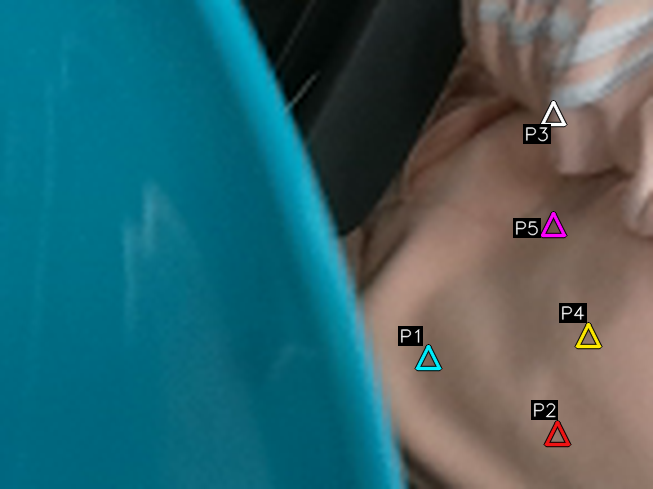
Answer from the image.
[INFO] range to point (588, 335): 630 mm
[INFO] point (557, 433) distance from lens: 635 mm
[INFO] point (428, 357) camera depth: 705 mm
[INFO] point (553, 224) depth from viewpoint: 699 mm
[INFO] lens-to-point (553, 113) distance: 625 mm
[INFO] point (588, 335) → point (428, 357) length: 103 mm
